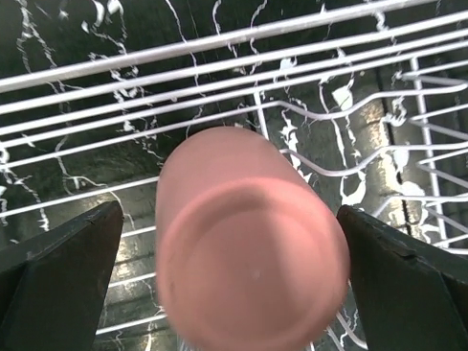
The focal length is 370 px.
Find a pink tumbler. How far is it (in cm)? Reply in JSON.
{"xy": [252, 255], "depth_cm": 11.0}
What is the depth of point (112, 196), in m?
0.258
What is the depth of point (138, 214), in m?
0.261
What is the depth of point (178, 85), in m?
0.258
